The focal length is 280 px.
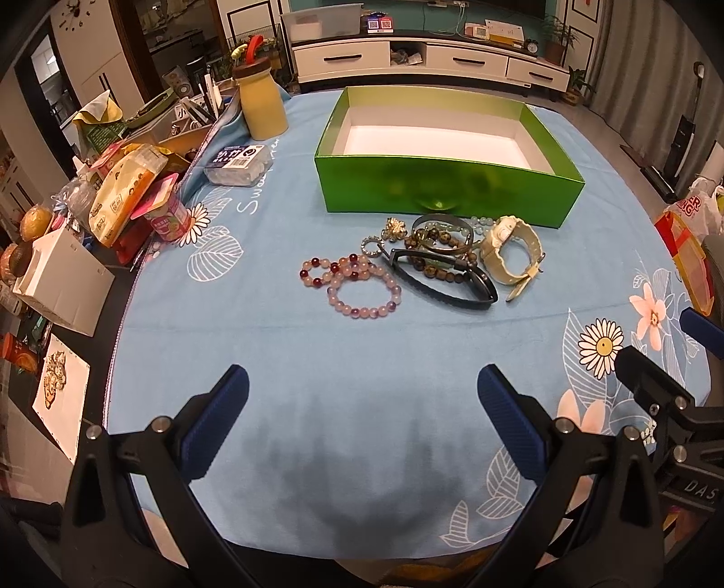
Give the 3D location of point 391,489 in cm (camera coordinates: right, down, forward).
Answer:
(2.1, 14.5, 15.9)

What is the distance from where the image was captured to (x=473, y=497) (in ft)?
0.485

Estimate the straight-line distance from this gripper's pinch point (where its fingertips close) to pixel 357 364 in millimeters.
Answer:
84

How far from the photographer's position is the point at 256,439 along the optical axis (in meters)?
0.182

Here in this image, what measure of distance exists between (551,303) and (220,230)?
368mm

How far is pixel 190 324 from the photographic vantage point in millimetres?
236

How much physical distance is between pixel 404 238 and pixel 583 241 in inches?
8.98

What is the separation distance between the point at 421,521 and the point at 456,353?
137 mm

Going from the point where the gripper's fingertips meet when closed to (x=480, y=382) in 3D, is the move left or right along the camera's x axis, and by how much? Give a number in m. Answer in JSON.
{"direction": "right", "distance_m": 0.051}

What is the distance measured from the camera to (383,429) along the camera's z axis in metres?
0.183

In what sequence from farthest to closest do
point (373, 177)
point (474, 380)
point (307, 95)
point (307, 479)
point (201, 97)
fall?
1. point (307, 95)
2. point (201, 97)
3. point (373, 177)
4. point (474, 380)
5. point (307, 479)

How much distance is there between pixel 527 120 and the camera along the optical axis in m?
0.301

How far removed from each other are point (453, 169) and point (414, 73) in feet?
5.899

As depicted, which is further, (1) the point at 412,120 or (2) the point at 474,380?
(1) the point at 412,120

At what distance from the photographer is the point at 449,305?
23.0 cm

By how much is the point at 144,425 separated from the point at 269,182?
0.325 metres

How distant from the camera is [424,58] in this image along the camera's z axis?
135.1 centimetres

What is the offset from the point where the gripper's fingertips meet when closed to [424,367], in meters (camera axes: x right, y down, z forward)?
(0.049, 0.028, 0.074)

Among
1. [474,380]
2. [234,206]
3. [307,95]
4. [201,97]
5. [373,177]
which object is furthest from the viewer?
[307,95]

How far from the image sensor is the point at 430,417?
0.185 meters

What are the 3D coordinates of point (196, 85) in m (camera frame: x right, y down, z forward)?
(-0.307, -0.372, 0.343)

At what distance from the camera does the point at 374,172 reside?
9.49 inches

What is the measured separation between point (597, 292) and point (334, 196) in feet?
0.998

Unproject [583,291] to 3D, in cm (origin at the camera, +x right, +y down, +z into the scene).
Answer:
(23.2, 0.5, 22.4)

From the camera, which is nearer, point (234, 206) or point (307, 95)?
point (234, 206)

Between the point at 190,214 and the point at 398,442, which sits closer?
the point at 398,442

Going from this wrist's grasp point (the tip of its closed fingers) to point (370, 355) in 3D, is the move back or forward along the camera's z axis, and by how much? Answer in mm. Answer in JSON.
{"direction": "forward", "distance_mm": 83}
